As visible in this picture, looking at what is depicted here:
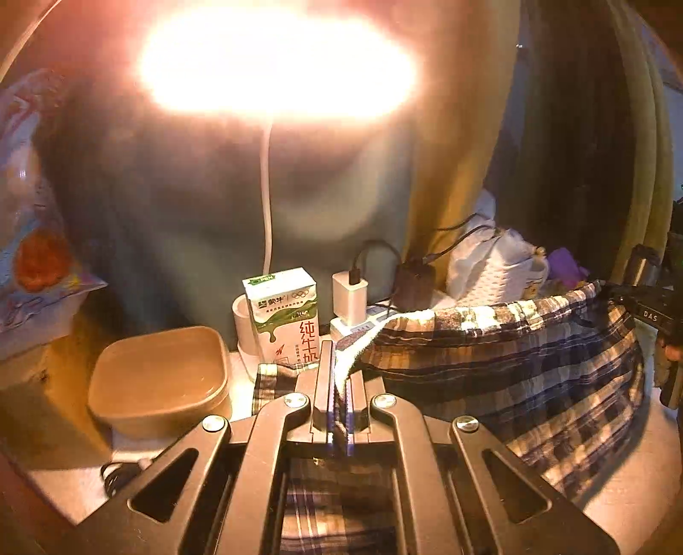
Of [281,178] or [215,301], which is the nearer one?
[281,178]

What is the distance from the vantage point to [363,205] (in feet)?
0.829

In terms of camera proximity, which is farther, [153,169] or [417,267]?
[417,267]

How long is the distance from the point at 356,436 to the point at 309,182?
8.16 inches

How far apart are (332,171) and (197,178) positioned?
4.71 inches

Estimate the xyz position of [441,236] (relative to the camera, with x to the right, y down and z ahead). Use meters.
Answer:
(0.141, -0.065, 0.344)

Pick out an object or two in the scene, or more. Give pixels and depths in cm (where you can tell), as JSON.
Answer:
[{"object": "milk carton", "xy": [286, 311], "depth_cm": 24.4}, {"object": "plaid pants", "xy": [533, 366]}]

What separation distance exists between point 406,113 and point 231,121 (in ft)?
0.496

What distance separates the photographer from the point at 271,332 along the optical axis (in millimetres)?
245

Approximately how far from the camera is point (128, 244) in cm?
20.2

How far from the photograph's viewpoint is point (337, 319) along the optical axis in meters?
0.341

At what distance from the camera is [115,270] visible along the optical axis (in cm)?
21.4

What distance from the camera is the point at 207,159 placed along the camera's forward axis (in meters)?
0.180

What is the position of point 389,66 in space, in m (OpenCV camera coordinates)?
(0.037, -0.162, 0.144)

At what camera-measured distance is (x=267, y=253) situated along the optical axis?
27.2cm

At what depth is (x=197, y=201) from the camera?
0.204 metres

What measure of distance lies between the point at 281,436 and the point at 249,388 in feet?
0.761

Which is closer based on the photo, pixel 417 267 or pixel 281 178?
pixel 281 178
